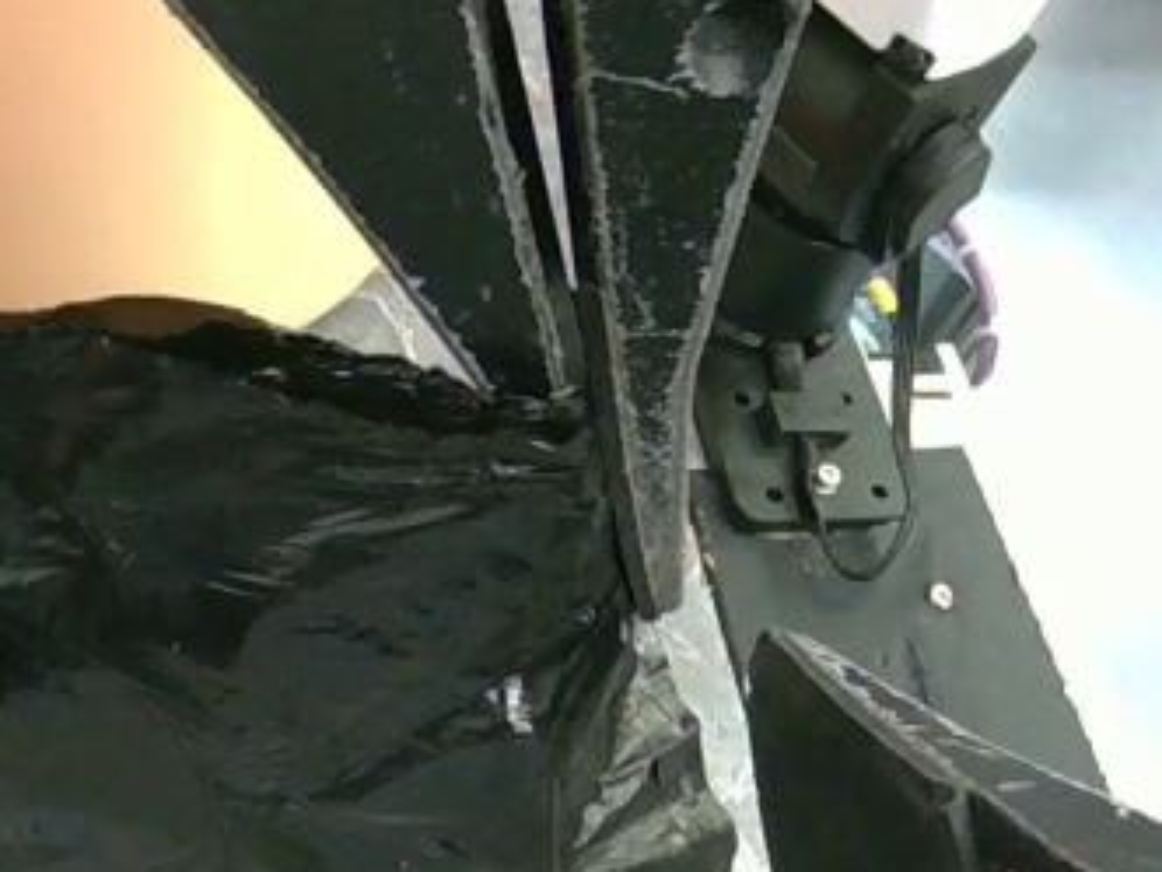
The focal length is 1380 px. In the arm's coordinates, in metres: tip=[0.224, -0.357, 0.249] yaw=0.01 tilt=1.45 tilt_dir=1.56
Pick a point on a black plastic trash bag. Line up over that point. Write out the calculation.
Black plastic trash bag: pixel (344, 744)
Where the gripper would land: (366, 682)
Error right in the image ~ -0.001 m
Error up in the image ~ -0.003 m
Image right, in the arm's axes = (cos(yaw), sin(yaw)) = (cos(0.01), sin(0.01)) = (1.000, 0.010)
Image up, in the arm's axes = (-sin(yaw), cos(yaw)) = (-0.010, 1.000)
Move = error right * image right + error up * image up = -0.001 * (1.000, 0.010) + (-0.003) * (-0.010, 1.000) = (-0.001, -0.003) m
Goal = tip + move = (0.224, -0.357) + (-0.001, -0.003) = (0.223, -0.360) m
Distance to move = sqrt((-0.001)**2 + (-0.003)**2) = 0.003 m
Lined up before moving (within 0.02 m)? 0.003 < 0.02, so yes
